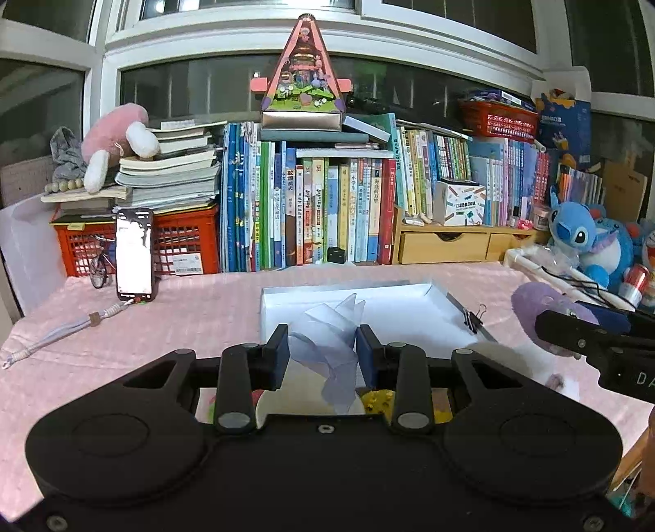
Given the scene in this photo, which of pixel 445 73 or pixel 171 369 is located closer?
pixel 171 369

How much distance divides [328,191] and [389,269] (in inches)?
8.12

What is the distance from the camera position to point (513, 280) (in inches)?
22.98

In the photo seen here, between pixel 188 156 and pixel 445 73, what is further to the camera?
pixel 445 73

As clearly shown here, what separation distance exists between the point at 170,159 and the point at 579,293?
0.814 metres

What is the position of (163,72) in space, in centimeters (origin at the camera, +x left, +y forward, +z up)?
(44.8, 64.6, 51.5)

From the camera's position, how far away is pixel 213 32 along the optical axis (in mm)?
570

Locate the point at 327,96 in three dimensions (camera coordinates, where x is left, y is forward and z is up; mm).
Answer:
(-5, 592, 345)

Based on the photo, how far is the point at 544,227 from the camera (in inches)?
26.60

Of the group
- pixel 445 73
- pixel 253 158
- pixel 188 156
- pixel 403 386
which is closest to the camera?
pixel 403 386

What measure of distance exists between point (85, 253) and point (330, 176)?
54.9 centimetres

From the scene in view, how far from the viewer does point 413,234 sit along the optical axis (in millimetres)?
633

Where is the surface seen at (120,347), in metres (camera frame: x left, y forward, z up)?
(0.287, 0.344, -0.125)

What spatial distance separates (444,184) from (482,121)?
224 mm

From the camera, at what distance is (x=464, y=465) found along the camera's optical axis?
4.2cm

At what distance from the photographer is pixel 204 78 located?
69.5 cm

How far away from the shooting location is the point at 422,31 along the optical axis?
609 millimetres

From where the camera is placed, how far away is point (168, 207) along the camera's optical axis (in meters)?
0.484

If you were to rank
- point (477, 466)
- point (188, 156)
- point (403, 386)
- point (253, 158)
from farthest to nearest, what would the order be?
1. point (253, 158)
2. point (188, 156)
3. point (403, 386)
4. point (477, 466)

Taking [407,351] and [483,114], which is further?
[483,114]

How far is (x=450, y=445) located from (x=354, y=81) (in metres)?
0.864

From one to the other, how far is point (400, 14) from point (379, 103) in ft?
0.964

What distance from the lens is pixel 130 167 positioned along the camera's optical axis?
449 mm
